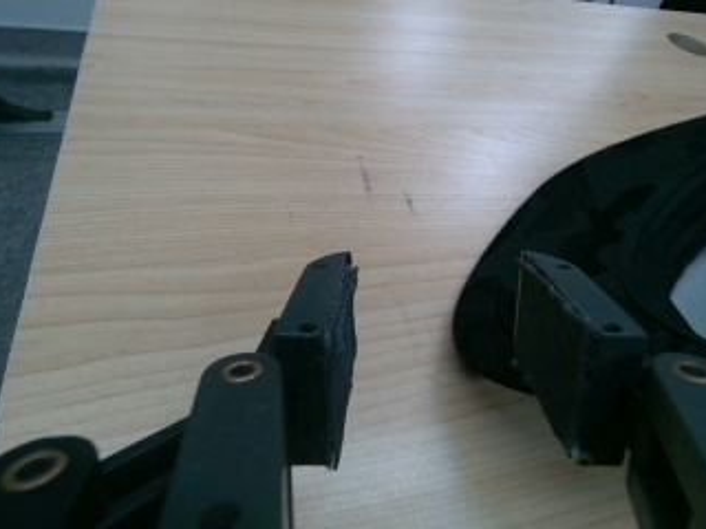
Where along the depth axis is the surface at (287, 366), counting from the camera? The camera is 76mm from the surface at (287, 366).
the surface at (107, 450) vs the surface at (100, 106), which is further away The surface at (100, 106) lies farther out.
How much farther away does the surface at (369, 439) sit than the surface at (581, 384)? Close to 97mm.
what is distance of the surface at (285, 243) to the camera I'd estimate 224mm.
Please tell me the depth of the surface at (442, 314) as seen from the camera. 210mm, roughly.
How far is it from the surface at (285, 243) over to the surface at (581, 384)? Around 167mm.
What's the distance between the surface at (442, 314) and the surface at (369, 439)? Around 66mm, point to point.
